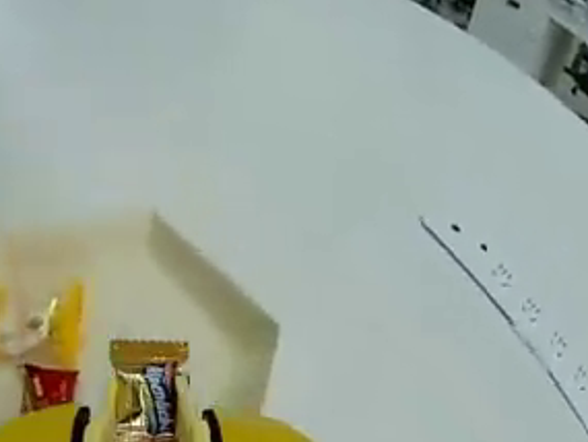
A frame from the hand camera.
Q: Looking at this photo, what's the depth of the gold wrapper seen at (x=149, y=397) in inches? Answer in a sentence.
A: The picture puts the gold wrapper seen at (x=149, y=397) at a depth of 4.7 inches.
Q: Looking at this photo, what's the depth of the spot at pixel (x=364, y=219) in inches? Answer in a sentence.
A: The picture puts the spot at pixel (x=364, y=219) at a depth of 14.6 inches.
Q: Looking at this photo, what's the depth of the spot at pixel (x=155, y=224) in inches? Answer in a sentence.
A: The picture puts the spot at pixel (x=155, y=224) at a depth of 10.8 inches.
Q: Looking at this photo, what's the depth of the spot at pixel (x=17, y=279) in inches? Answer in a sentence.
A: The picture puts the spot at pixel (x=17, y=279) at a depth of 9.3 inches.
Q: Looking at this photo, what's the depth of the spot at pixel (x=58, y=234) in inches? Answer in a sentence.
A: The picture puts the spot at pixel (x=58, y=234) at a depth of 9.9 inches.
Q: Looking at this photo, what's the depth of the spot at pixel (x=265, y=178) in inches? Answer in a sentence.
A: The picture puts the spot at pixel (x=265, y=178) at a depth of 14.8 inches.
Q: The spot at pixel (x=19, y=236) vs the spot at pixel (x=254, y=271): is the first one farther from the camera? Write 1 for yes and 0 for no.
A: 0
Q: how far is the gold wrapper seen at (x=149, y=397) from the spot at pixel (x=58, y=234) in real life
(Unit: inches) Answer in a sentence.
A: The distance of the spot at pixel (x=58, y=234) from the gold wrapper seen at (x=149, y=397) is about 7.0 inches.
